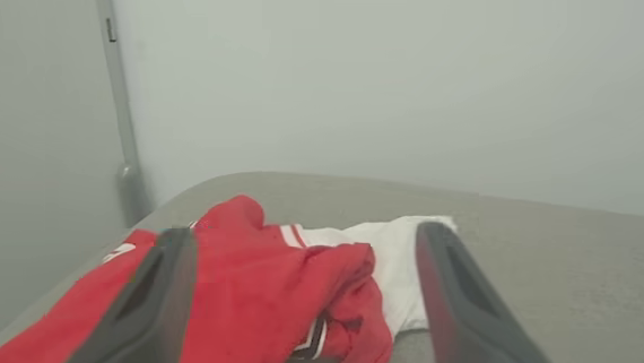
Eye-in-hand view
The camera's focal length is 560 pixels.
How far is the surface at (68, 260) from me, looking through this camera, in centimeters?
77.8cm.
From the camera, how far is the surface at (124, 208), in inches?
35.1in.
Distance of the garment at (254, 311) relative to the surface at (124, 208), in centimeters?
68.2cm.
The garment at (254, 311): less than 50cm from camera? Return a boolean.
True
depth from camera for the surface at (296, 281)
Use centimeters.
28.7cm.
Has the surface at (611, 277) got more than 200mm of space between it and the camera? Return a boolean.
True
